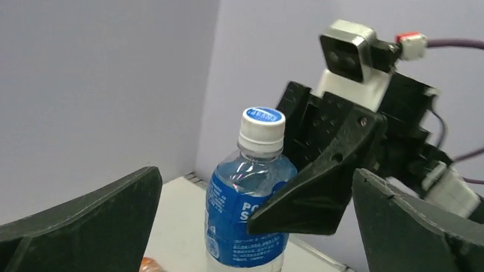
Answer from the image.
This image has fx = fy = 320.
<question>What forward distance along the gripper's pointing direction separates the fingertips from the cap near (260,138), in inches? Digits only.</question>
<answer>2.0</answer>
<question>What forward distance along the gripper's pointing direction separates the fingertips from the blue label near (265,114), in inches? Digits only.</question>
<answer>2.7</answer>
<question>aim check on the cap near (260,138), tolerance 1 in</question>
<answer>No</answer>
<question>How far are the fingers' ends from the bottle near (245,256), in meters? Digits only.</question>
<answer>0.105</answer>
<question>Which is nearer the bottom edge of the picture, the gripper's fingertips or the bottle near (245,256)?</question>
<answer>The bottle near (245,256)</answer>
